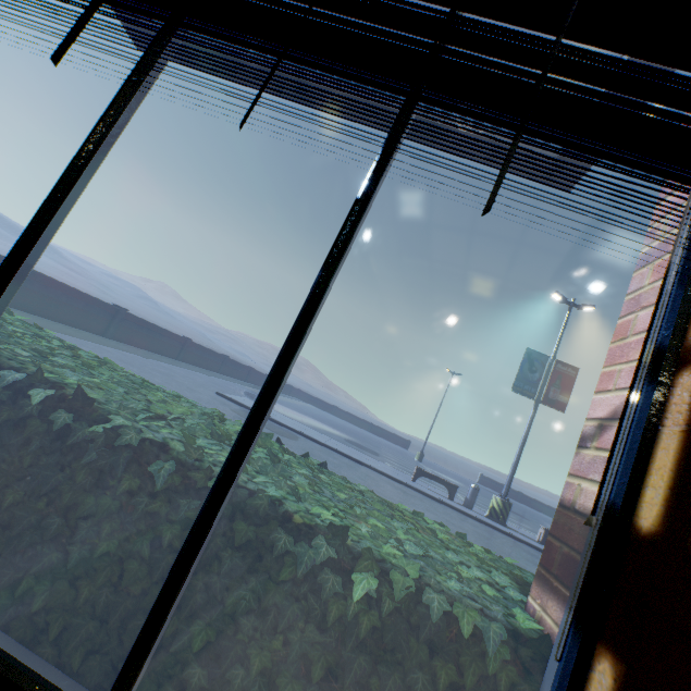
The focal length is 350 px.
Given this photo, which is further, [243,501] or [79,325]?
[79,325]

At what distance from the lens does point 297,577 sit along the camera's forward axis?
3.50 feet

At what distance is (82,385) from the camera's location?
133 cm

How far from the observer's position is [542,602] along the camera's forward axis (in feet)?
3.83

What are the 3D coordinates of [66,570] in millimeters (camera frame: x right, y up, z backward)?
(-931, -753, -1162)

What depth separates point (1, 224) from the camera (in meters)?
44.3

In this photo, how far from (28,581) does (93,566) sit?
225 mm

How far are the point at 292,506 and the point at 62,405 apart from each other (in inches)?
36.0

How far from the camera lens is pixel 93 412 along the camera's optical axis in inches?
49.5

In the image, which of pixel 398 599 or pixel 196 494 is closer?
pixel 398 599

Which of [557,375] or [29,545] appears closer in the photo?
[29,545]

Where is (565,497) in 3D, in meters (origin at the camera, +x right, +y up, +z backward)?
(0.81, -0.56, -1.28)

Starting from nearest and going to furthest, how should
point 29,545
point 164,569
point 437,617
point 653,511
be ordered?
1. point 653,511
2. point 437,617
3. point 164,569
4. point 29,545

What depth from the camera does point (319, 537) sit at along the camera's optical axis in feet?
3.64

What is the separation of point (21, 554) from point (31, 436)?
39 cm

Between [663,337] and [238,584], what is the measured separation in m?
1.53

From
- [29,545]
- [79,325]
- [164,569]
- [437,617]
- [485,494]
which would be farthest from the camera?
[485,494]

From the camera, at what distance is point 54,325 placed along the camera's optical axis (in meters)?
12.1

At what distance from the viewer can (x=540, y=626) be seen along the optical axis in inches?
42.9

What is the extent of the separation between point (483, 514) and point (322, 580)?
15.5m

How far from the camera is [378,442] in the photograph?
3560 centimetres

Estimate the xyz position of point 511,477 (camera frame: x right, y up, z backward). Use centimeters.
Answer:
(664, -527, -1387)

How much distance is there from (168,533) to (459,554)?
48.2 inches
